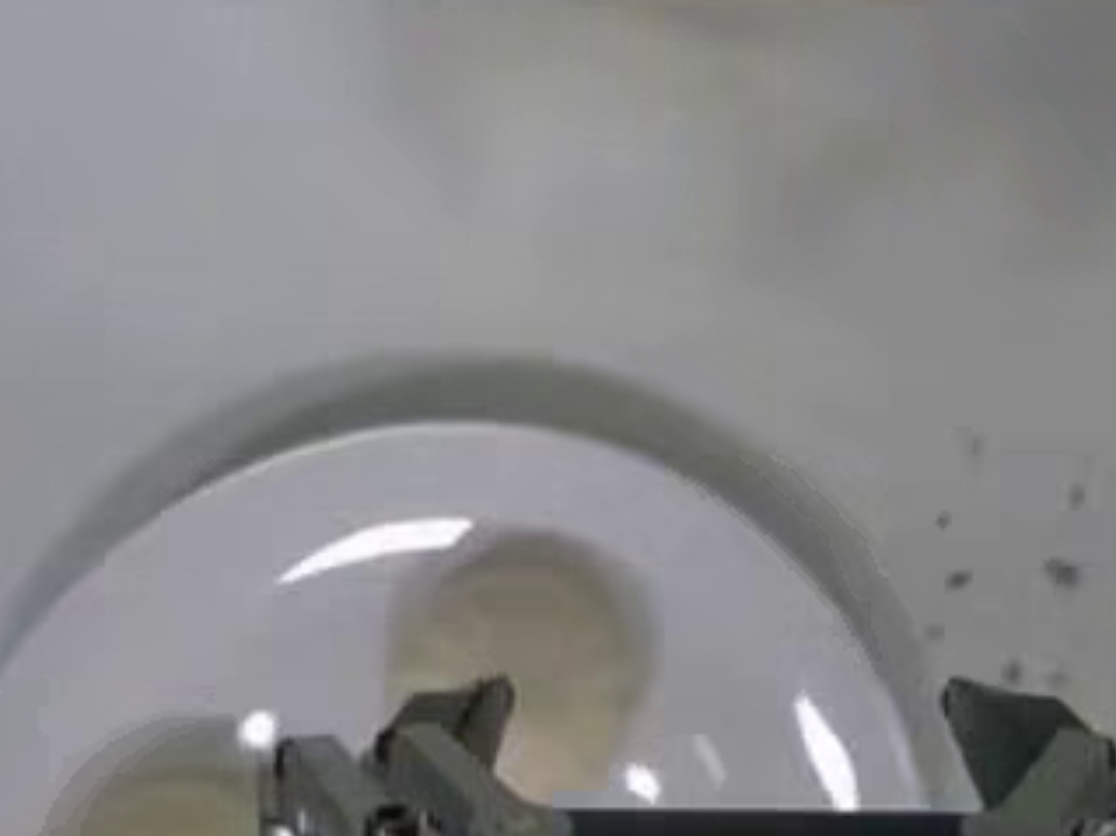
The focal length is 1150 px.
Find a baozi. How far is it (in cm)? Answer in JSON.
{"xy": [516, 634], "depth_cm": 38.4}
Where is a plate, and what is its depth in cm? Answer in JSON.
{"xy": [673, 561], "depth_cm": 38.4}
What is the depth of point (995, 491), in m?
0.424
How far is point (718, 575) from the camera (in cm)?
38.4
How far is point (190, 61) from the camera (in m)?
0.381
